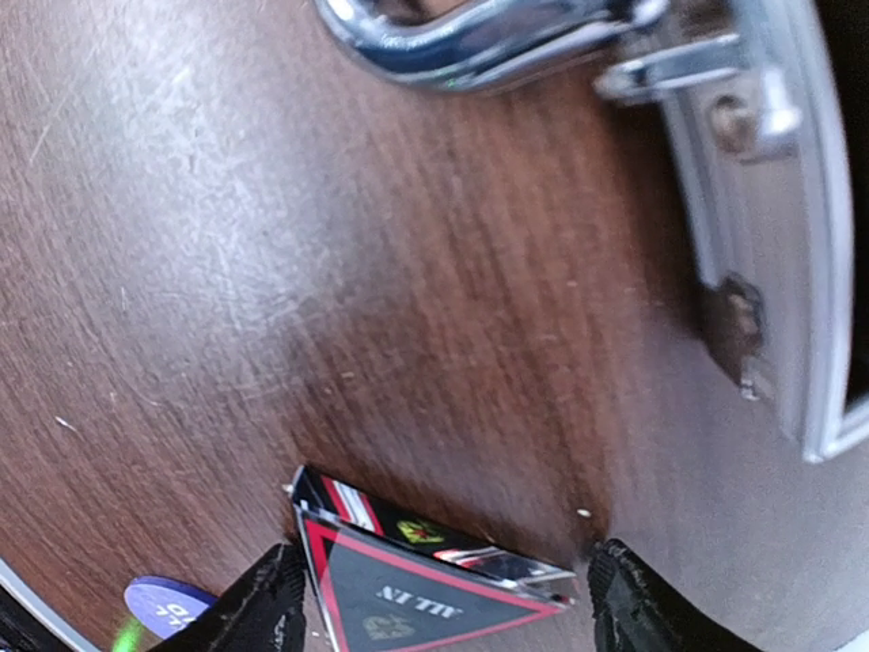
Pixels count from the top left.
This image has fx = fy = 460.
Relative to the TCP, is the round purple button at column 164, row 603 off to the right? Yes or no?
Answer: no
